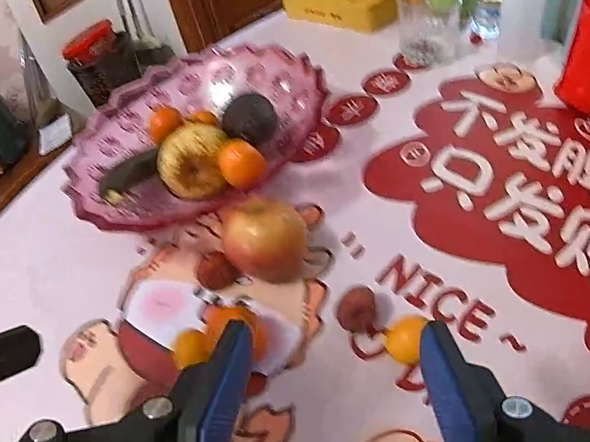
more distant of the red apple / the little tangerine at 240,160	little tangerine
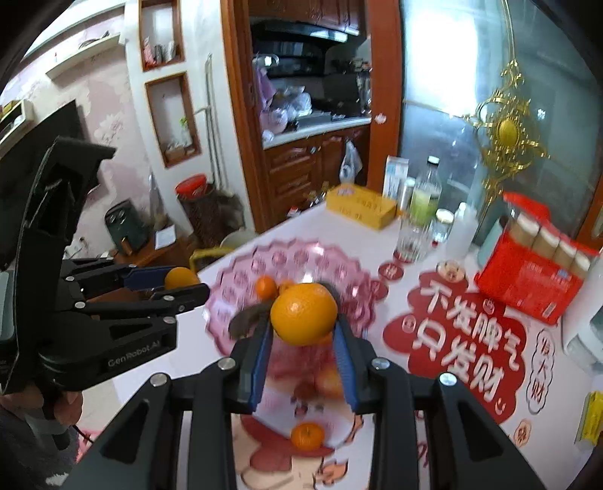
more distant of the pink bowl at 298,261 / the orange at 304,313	pink bowl
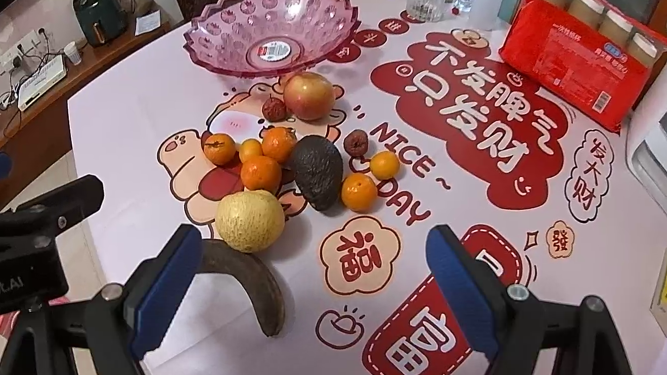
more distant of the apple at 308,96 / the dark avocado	apple
